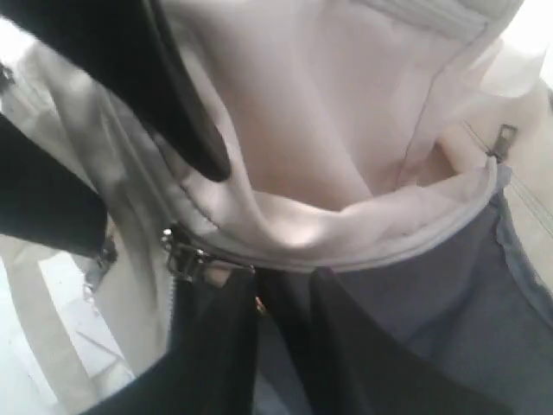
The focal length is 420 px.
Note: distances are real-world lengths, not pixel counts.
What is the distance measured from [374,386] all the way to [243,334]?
0.114 feet

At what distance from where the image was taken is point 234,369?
78 millimetres

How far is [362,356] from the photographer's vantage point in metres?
0.075

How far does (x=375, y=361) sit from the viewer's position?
0.073m

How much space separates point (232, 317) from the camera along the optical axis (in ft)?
0.296

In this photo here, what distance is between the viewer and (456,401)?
2.35 inches

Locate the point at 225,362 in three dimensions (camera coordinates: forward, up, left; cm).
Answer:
(7.4, -3.0, 0.9)

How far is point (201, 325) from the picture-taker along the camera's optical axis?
0.089 m

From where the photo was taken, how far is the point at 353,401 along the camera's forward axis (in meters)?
0.062

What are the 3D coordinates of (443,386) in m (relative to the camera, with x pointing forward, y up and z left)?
(0.065, -0.029, -0.025)

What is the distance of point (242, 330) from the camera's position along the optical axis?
0.091 metres

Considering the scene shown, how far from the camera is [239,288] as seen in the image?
10.4 centimetres

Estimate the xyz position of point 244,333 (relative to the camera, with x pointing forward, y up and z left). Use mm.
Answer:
(93, -31, 7)
